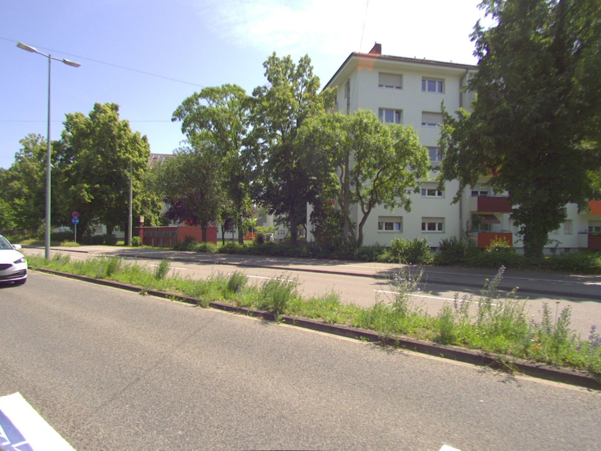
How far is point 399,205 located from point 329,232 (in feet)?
26.3

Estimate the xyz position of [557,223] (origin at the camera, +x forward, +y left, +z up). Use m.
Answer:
(15.41, -10.31, 0.08)

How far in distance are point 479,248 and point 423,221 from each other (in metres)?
12.4

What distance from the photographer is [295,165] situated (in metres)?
23.3

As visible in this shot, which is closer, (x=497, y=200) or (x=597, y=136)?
(x=597, y=136)

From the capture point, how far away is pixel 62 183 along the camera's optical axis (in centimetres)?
4349

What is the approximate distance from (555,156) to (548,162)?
348 mm

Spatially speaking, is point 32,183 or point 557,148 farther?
point 32,183

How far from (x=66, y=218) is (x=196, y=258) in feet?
117

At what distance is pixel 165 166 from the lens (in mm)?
31022

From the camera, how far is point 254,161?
931 inches

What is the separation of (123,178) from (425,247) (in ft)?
129

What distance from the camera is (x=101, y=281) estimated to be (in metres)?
10.2

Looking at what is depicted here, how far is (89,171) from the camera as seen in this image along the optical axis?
141ft

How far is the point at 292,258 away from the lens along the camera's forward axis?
21682mm

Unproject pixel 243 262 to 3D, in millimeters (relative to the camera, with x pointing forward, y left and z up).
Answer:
(18714, 2836, -1806)

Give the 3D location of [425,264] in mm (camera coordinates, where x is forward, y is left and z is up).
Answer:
(17572, -5776, -1729)

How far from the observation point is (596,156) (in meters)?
16.0

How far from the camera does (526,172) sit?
49.0 feet

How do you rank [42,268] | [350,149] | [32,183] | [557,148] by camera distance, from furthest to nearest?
[32,183]
[350,149]
[557,148]
[42,268]

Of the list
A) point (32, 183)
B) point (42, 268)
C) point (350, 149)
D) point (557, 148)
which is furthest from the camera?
point (32, 183)

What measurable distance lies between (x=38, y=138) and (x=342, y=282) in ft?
227

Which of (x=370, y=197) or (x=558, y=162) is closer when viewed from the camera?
(x=558, y=162)
